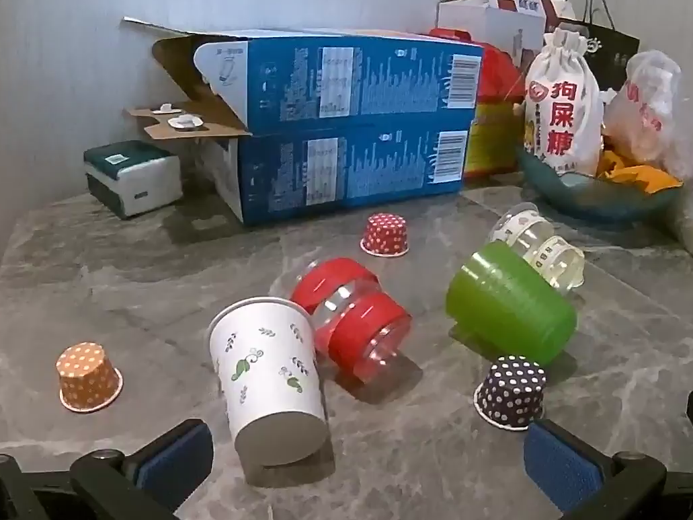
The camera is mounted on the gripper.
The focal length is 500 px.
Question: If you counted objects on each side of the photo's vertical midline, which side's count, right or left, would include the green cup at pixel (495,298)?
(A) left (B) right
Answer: B

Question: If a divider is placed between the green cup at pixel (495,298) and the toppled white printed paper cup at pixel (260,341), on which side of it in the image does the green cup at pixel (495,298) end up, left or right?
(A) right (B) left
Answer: A

